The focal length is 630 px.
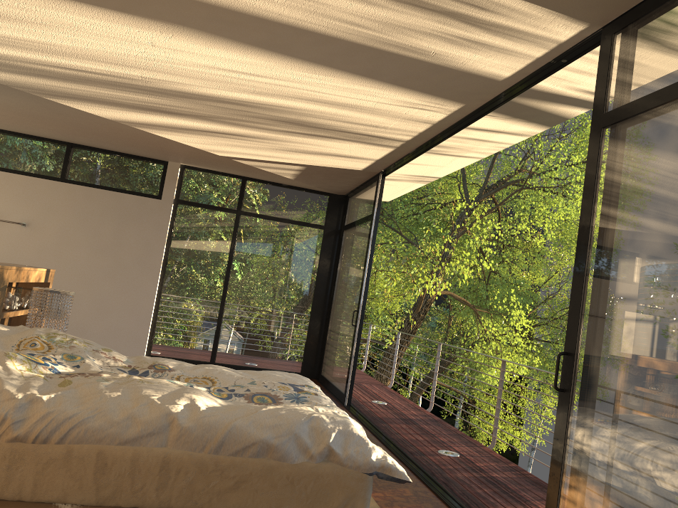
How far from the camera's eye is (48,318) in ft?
14.6

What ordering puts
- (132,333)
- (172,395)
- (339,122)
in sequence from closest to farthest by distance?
1. (172,395)
2. (339,122)
3. (132,333)

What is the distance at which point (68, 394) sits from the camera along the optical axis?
7.82 feet

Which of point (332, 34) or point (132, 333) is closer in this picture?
point (332, 34)

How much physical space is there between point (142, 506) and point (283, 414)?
1.88 ft

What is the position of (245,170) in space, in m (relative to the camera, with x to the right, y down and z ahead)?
(-1.05, -0.95, 7.23)

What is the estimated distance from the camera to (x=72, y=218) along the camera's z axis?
7.84 meters

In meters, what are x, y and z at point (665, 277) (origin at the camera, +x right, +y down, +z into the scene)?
(1.14, 0.08, 2.12)

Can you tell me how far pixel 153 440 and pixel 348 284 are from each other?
5.17 meters

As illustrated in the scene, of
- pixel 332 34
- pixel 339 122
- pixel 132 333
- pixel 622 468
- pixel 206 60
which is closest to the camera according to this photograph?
pixel 622 468

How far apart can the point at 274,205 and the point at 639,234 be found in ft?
21.1

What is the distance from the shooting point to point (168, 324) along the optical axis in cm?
809

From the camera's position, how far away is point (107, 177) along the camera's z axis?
8007 millimetres

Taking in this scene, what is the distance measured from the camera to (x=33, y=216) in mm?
7755

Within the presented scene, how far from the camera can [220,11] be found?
8.96ft

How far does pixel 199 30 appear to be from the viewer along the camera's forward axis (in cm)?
296

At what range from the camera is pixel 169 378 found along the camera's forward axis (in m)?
3.17

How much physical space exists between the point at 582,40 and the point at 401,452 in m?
3.22

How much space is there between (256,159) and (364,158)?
104cm

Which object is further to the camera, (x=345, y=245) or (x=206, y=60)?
(x=345, y=245)

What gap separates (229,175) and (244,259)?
43.6 inches

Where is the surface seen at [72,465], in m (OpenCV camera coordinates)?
(-0.89, 0.71, 2.20)

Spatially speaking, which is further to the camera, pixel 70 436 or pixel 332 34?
pixel 332 34
